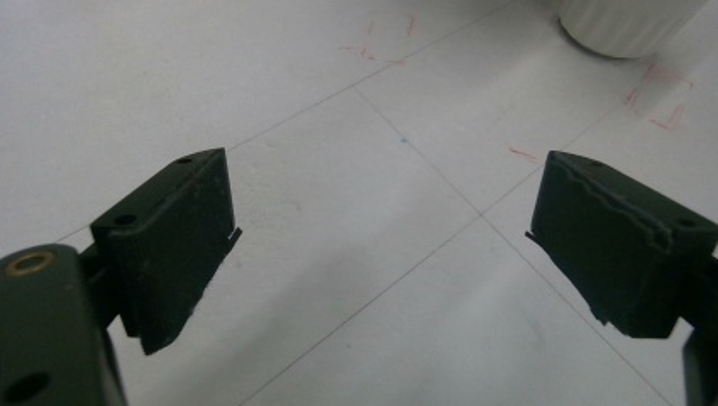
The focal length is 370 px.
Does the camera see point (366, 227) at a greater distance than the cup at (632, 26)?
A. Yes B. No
B
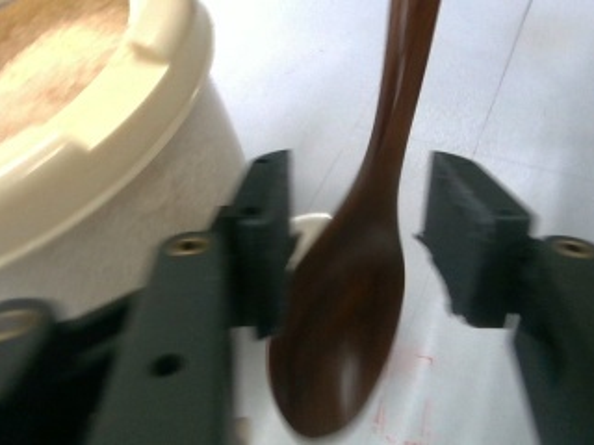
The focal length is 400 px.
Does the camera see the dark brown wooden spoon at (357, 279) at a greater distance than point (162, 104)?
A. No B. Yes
A
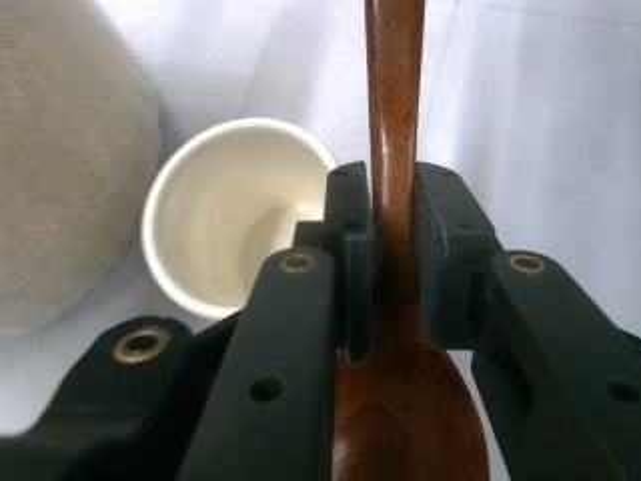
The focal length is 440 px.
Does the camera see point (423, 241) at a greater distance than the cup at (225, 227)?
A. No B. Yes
A
